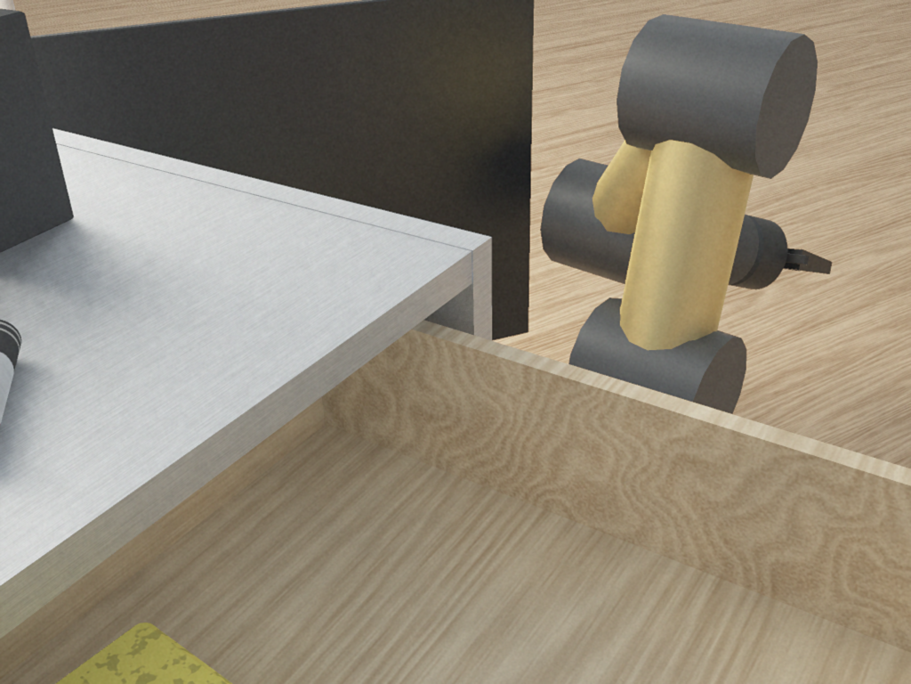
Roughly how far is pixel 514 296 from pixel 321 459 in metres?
0.65

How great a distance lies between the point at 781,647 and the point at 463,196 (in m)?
0.69

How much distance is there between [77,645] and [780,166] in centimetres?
58.4

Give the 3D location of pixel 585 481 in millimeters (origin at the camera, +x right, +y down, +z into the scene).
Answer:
(46, 49, 349)

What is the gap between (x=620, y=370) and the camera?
76.4 centimetres

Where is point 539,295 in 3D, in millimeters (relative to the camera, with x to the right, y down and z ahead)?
(113, -63, 1327)

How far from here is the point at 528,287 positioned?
1032 mm

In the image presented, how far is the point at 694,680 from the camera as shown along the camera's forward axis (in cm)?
29.9

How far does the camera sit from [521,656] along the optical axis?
0.31 meters

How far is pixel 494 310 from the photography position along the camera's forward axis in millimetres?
1030

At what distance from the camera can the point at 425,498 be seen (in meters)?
0.38

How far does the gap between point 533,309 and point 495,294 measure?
279 mm

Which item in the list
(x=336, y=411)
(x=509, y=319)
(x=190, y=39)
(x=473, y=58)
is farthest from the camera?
(x=509, y=319)

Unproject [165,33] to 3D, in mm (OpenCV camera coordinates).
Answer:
(-230, -244, 780)

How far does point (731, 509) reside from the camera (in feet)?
1.05

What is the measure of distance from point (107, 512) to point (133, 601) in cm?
11.0

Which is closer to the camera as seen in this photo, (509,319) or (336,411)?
(336,411)

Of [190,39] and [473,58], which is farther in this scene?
[473,58]

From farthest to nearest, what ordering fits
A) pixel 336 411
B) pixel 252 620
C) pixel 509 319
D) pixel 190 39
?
pixel 509 319 > pixel 190 39 > pixel 336 411 > pixel 252 620

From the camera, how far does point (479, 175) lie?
94.7cm

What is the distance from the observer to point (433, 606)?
32.7cm

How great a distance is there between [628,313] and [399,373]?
1.383 feet
